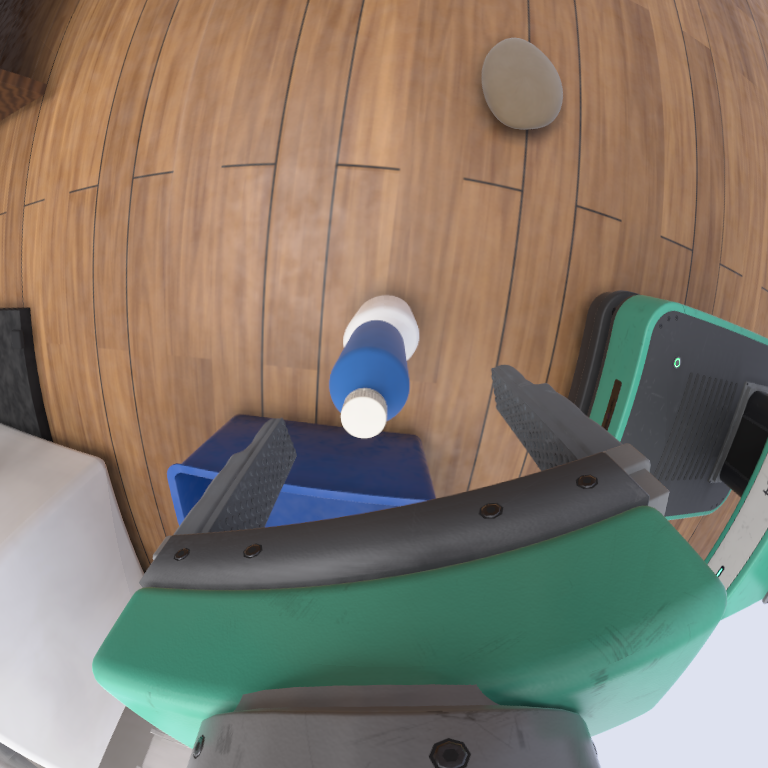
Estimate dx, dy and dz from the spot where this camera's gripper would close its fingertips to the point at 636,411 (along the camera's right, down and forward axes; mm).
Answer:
(443, 33, 342)

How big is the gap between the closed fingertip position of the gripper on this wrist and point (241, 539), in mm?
119

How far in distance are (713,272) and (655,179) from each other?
31.7 cm

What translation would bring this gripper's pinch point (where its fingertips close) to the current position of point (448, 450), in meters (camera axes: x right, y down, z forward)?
(0.151, 0.143, 0.654)

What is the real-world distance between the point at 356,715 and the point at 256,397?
2.732 feet

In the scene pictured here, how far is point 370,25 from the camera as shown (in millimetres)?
516

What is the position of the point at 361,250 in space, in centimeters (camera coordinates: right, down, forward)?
(-4.6, -27.1, 69.6)

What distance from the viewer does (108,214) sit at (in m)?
0.66

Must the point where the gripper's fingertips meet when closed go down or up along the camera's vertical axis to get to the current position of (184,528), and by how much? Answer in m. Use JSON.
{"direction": "down", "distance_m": 0.032}

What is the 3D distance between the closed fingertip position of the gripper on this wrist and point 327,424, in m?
0.66

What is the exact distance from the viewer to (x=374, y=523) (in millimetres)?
70

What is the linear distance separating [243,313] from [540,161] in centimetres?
72.9

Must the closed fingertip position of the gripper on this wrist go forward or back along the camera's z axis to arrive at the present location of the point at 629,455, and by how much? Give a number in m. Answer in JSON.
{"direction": "back", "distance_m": 0.108}

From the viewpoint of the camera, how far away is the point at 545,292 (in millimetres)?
712

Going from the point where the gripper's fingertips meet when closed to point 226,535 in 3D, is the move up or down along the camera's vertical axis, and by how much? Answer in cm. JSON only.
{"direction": "down", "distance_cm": 2.1}

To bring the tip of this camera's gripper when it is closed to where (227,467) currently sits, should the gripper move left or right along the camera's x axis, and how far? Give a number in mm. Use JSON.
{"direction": "left", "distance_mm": 69}

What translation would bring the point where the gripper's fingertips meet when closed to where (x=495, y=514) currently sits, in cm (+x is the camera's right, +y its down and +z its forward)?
(1.8, 0.9, -12.2)

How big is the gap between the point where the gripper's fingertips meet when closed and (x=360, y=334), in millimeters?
190

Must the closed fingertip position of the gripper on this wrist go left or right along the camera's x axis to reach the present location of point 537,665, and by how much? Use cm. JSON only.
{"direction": "right", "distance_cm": 1.6}

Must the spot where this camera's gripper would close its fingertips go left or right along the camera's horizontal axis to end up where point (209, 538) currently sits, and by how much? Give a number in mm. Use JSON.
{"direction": "left", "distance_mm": 45}
